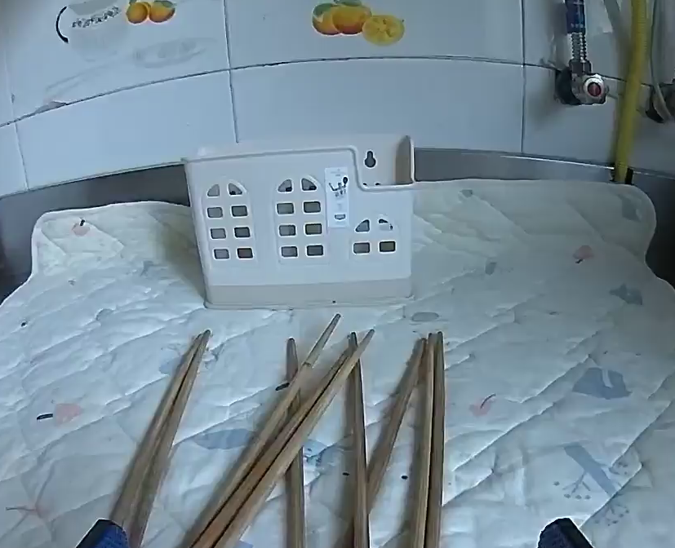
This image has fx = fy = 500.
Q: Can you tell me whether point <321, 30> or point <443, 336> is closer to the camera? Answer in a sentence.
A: For point <321, 30> versus point <443, 336>, closer to the camera is point <443, 336>.
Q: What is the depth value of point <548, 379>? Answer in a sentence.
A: Looking through the camera, point <548, 379> is about 0.328 meters away.
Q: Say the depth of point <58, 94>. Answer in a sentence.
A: From where the picture was taken, point <58, 94> is about 0.578 meters away.
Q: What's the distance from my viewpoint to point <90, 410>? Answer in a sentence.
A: Relative to the camera, point <90, 410> sits at a depth of 0.320 meters.
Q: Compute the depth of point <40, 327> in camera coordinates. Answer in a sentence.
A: The z-distance from the camera to point <40, 327> is 0.455 meters.
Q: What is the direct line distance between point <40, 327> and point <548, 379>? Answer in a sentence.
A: A string stretched from point <40, 327> to point <548, 379> would measure 0.475 meters.
